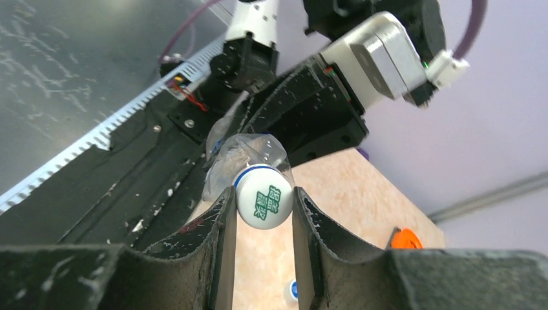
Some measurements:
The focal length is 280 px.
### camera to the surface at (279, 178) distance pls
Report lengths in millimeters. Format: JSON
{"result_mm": 140}

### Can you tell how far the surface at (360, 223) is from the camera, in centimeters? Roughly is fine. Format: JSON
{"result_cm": 63}

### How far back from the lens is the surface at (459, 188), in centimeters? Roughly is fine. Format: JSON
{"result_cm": 84}

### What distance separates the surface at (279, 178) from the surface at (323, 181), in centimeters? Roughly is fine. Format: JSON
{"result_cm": 49}

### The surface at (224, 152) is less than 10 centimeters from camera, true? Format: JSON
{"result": false}

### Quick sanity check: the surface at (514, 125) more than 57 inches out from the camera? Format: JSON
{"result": false}

